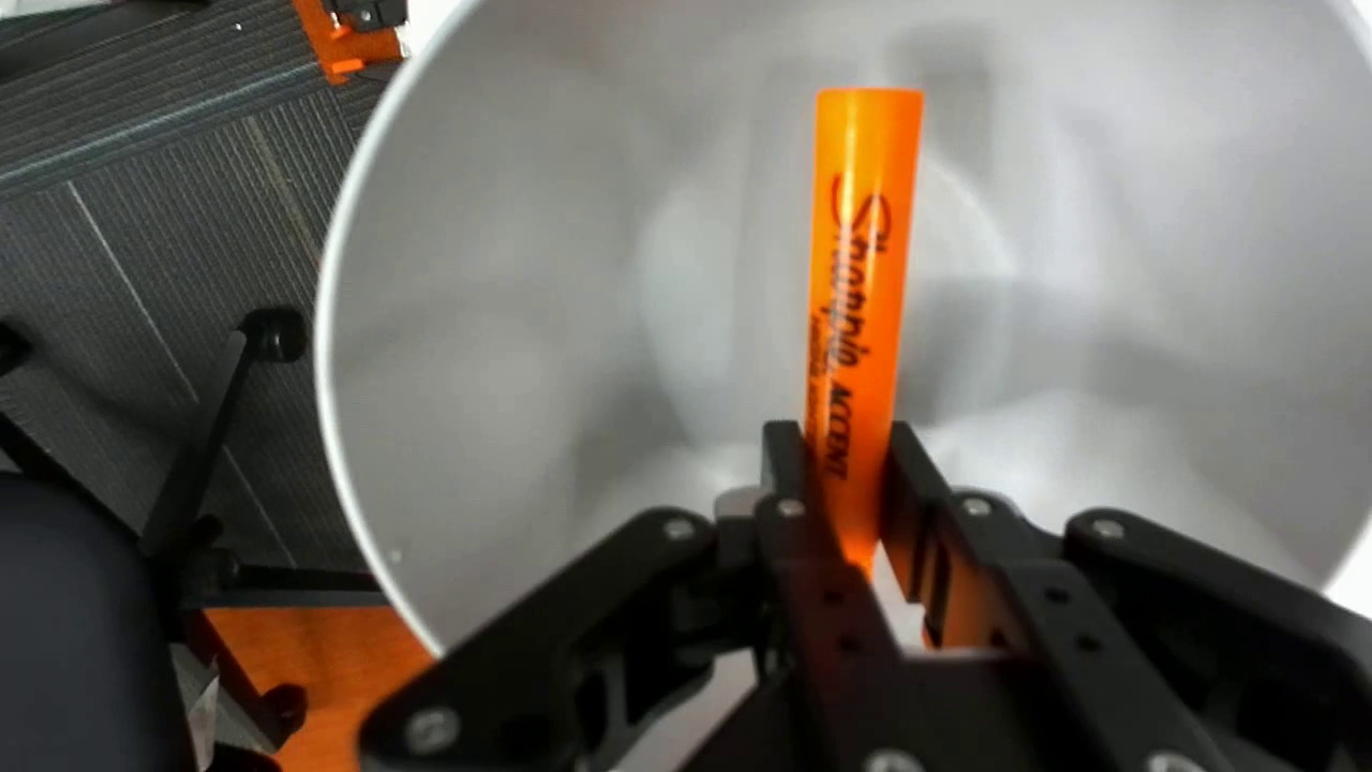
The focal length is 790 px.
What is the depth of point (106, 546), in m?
0.69
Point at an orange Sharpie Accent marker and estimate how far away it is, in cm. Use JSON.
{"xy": [863, 310], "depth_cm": 13.8}
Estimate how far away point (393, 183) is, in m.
0.11
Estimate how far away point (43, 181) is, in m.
0.89
